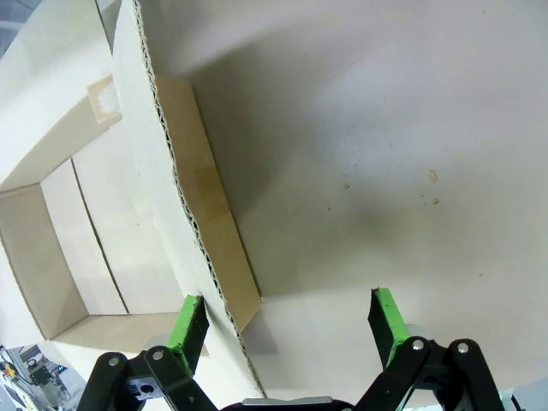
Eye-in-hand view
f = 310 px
<question>closer to camera: the box seen at (86, 241) or the table seen at (385, 128)?
1) the table 2) the box</question>
<answer>1</answer>
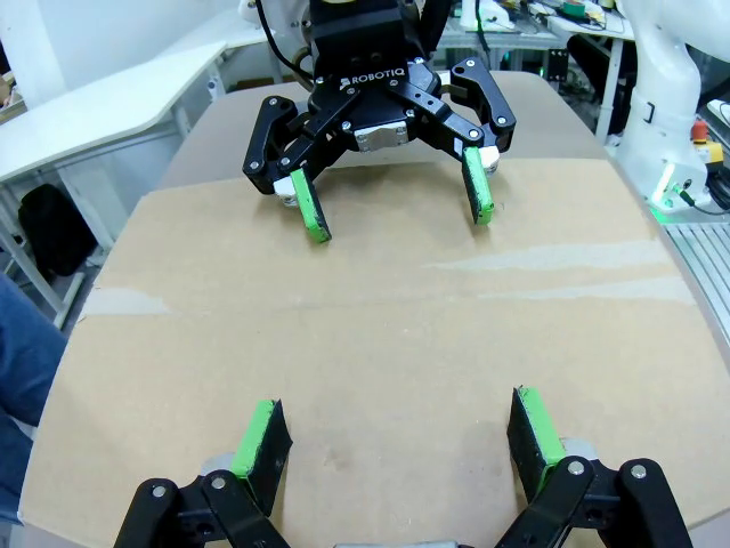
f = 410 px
<question>closer to camera: the cardboard seen at (376, 331) or the point at (18, 140)?
1) the cardboard seen at (376, 331) 2) the point at (18, 140)</question>
<answer>1</answer>
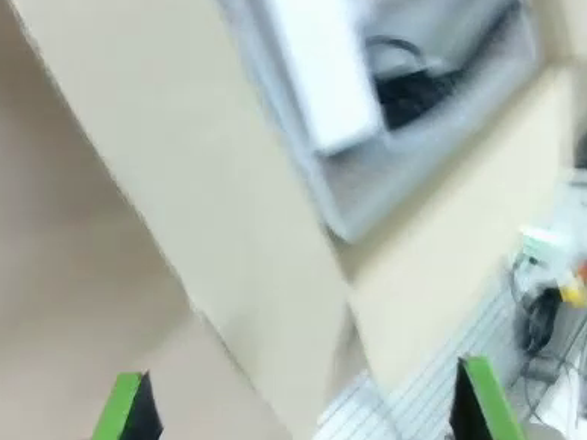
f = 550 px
<question>closer to camera: the point at (469, 282) or the point at (141, 147)?
1) the point at (469, 282) 2) the point at (141, 147)</question>
<answer>2</answer>
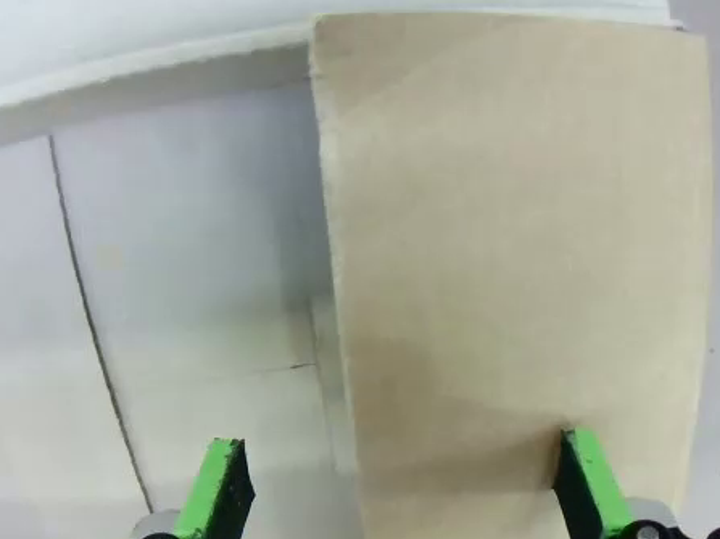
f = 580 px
<question>closer to camera: the point at (461, 58) or the box floor seen at (187, 303)?
1) the point at (461, 58) 2) the box floor seen at (187, 303)</question>
<answer>1</answer>
